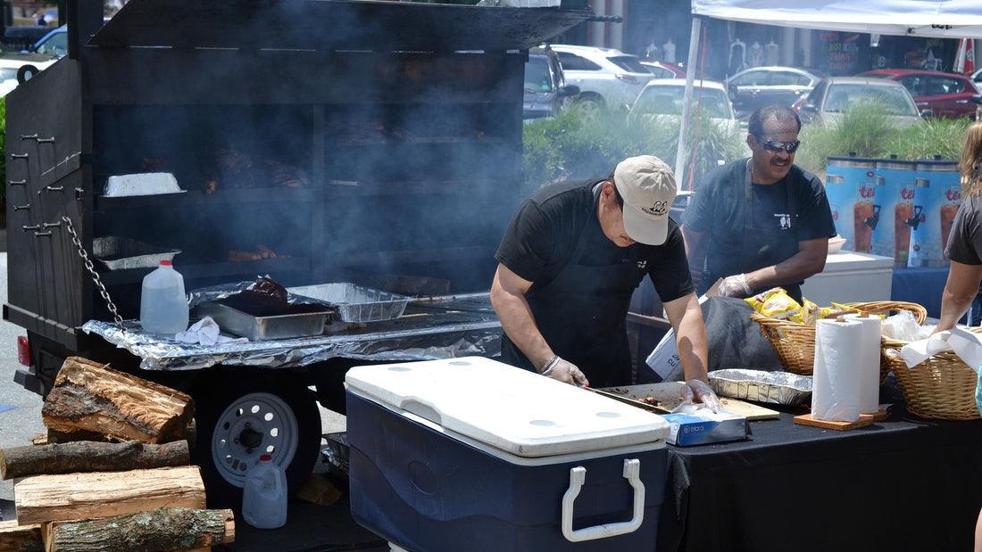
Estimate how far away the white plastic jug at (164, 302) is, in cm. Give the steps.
Edges: (164, 259), (164, 336)
Actual size: about 30.9 cm
Size in pixels = 336 - 259 = 77 px
Focal length: about 1040 px
Depth = focal length * actual size / size in pixels = 1040 * 30.9 / 77 = 417.4 cm
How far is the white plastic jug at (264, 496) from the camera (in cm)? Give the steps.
Edges: (264, 454), (264, 529)
Actual size: about 32.1 cm
Size in pixels = 529 - 454 = 75 px
Depth = focal length * actual size / size in pixels = 1040 * 32.1 / 75 = 445.1 cm
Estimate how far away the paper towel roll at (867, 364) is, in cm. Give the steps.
Edges: (861, 313), (877, 412)
Actual size: about 30.5 cm
Size in pixels = sqrt((877 - 861)^2 + (412 - 313)^2) = 100 px
Depth = focal length * actual size / size in pixels = 1040 * 30.5 / 100 = 317.2 cm
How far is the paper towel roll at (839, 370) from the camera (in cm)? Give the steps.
Edges: (840, 319), (835, 421)
Actual size: about 30.2 cm
Size in pixels = sqrt((840 - 835)^2 + (421 - 319)^2) = 102 px
Depth = focal length * actual size / size in pixels = 1040 * 30.2 / 102 = 307.9 cm
